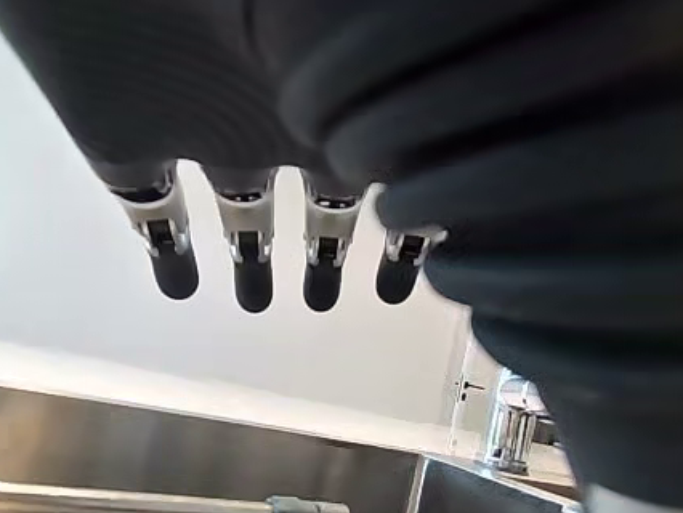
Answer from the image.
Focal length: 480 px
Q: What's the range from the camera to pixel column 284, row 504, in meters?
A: 0.124 m or so.
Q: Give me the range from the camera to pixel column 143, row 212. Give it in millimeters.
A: It's roughly 144 mm from the lens.
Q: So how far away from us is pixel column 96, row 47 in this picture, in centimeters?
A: Estimated at 6.9 cm.
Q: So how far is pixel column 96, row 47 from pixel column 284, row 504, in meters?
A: Around 0.111 m.
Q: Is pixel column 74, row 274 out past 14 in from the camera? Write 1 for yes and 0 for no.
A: 1
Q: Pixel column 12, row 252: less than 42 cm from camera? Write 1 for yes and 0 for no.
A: 0
